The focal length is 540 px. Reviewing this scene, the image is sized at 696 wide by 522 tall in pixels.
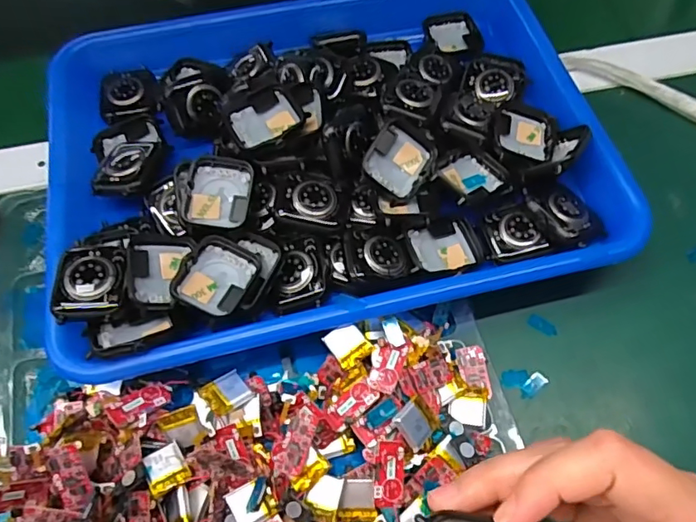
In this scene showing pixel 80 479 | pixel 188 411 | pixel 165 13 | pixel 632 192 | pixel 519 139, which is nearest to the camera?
pixel 80 479

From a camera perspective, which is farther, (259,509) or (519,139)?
(519,139)

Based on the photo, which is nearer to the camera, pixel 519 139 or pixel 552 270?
pixel 552 270

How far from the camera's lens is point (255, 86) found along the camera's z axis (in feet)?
1.03

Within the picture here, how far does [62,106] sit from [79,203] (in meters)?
0.07

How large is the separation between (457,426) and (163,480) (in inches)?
5.49

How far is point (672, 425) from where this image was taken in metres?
0.28

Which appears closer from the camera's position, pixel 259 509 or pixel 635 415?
pixel 259 509

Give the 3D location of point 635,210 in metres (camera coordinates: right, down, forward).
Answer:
(0.159, -0.028, 0.294)

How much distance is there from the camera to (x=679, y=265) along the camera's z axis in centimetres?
31.8

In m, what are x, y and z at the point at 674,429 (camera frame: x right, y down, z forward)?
(0.173, 0.089, 0.278)

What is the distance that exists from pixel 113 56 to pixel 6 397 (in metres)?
0.23

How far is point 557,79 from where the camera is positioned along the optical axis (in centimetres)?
34.9

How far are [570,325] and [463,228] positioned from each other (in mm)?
82

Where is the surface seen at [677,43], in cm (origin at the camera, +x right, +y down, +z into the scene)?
(25.5, -16.8, 41.3)

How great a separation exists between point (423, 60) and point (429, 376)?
21.1cm

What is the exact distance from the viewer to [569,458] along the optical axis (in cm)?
16.6

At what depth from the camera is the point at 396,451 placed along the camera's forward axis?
0.822ft

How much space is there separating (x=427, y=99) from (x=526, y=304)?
140mm

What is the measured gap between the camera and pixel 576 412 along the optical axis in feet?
0.92

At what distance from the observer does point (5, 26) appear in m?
1.52

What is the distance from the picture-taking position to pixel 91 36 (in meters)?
0.36

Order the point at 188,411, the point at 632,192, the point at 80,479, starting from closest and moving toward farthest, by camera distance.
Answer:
the point at 80,479
the point at 188,411
the point at 632,192
